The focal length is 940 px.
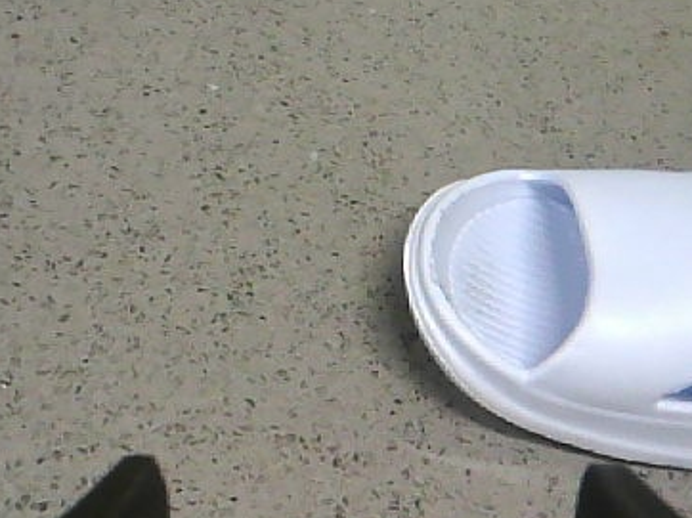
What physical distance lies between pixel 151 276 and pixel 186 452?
56 mm

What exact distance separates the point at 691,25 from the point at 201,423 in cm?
30.4

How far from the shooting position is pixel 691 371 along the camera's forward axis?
0.830 feet

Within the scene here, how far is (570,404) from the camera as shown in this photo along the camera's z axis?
25.7 centimetres

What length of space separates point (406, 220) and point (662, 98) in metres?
0.15

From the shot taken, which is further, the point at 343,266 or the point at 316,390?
the point at 343,266

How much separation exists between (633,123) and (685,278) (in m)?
0.13

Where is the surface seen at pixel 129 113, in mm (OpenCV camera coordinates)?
(-71, -48, 314)

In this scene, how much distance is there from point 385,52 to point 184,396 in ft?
0.56

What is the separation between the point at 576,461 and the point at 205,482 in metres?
0.11

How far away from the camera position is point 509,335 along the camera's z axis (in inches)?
10.58

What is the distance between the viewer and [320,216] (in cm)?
30.8

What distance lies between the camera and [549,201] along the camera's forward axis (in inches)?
11.89

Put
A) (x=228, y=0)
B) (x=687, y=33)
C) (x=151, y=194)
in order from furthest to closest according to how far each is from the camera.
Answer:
(x=687, y=33)
(x=228, y=0)
(x=151, y=194)

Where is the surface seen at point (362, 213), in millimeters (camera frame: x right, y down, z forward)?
(5, -15, 313)

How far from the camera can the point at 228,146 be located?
316 mm

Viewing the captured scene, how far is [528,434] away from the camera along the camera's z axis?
0.906 ft

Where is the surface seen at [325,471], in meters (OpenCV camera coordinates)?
(-0.005, 0.057, 0.254)

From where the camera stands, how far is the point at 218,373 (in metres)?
0.26

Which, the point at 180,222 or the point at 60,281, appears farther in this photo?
the point at 180,222

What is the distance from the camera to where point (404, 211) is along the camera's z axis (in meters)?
0.32

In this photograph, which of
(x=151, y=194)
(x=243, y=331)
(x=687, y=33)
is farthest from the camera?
(x=687, y=33)

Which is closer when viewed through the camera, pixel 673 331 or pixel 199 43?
pixel 673 331
